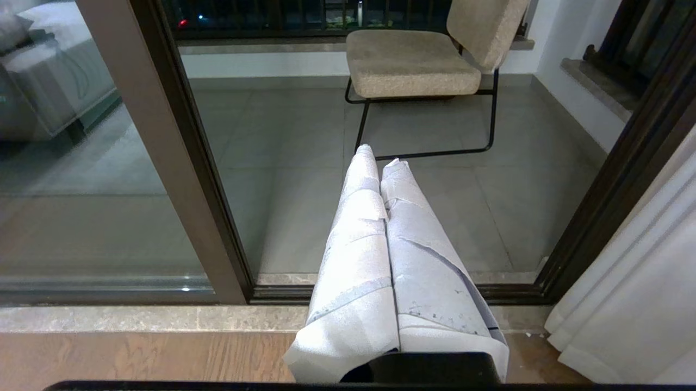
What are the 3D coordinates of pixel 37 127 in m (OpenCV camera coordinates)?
(-1.300, -0.321, 1.464)

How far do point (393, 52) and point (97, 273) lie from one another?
57.64 inches

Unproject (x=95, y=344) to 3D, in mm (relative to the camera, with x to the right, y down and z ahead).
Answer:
(-712, 399, 992)

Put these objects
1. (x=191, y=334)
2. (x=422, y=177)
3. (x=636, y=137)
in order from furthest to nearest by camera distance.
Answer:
(x=422, y=177) → (x=191, y=334) → (x=636, y=137)

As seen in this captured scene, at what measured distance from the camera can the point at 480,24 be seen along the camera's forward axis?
1.459 meters

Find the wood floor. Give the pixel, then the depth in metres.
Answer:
[136,358], 0.963 metres

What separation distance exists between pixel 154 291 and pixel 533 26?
7.442 feet

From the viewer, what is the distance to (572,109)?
5.770 ft

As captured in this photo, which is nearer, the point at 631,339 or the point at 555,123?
the point at 631,339

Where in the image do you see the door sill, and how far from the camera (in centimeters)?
[162,317], 104.3 centimeters

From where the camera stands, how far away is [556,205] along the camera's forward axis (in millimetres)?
1405

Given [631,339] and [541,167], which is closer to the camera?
[631,339]

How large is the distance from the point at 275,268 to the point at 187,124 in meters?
0.677

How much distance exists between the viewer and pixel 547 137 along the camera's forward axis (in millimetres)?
1727

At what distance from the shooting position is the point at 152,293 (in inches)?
41.65

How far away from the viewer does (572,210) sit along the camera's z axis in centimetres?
138.1

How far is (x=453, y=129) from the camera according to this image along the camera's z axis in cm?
180.7

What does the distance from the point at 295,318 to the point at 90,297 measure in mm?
630

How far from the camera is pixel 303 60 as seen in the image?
215.1 centimetres
